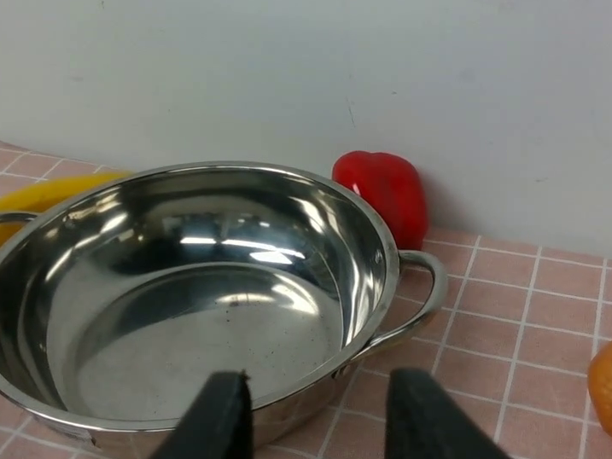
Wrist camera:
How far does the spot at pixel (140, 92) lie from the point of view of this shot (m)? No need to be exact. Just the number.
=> 0.72
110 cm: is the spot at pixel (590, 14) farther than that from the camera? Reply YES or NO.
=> NO
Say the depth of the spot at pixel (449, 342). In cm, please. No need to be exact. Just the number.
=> 54
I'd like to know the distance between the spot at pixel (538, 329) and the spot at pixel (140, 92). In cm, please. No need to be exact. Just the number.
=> 42
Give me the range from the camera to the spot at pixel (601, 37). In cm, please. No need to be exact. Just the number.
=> 52
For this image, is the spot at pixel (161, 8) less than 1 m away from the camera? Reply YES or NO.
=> YES
